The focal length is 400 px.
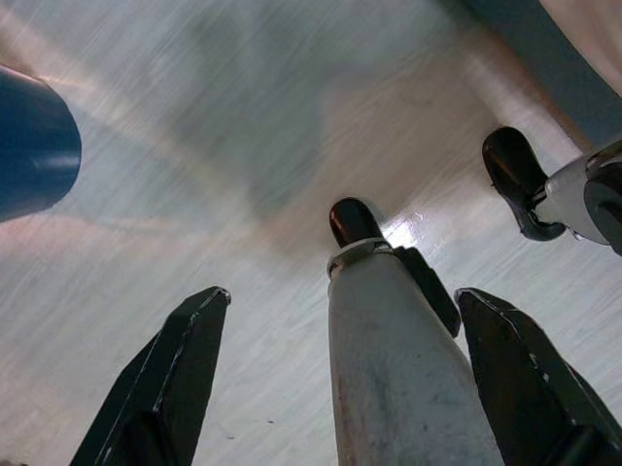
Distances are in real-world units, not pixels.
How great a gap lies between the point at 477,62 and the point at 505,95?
64 mm

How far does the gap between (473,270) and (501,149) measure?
7.30 inches

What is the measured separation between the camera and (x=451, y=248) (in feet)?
2.008

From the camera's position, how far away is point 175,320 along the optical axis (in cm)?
8.6

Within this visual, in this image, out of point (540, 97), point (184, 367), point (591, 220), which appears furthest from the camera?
point (540, 97)

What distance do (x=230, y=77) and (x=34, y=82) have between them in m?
0.284

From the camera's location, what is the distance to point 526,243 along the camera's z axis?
610mm

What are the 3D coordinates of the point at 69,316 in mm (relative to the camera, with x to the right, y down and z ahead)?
(-423, 146, 683)

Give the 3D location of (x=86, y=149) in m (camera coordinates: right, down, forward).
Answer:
(-0.367, -0.133, 0.636)

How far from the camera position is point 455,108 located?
595 mm

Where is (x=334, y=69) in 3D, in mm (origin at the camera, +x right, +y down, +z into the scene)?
(31, -246, 598)

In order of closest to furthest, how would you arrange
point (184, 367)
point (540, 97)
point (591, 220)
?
1. point (184, 367)
2. point (591, 220)
3. point (540, 97)

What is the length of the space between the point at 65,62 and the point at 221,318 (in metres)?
0.688

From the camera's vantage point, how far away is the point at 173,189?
0.638 metres

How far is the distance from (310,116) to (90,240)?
0.417 m

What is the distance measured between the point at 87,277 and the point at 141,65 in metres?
0.360

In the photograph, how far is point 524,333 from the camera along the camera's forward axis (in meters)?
0.082

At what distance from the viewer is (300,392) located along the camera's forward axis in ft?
2.216

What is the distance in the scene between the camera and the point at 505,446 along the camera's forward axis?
0.086 m

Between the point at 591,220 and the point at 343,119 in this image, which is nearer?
the point at 591,220

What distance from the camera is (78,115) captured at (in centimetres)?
61.9

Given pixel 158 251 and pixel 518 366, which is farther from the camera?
pixel 158 251

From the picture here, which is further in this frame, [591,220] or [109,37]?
[109,37]
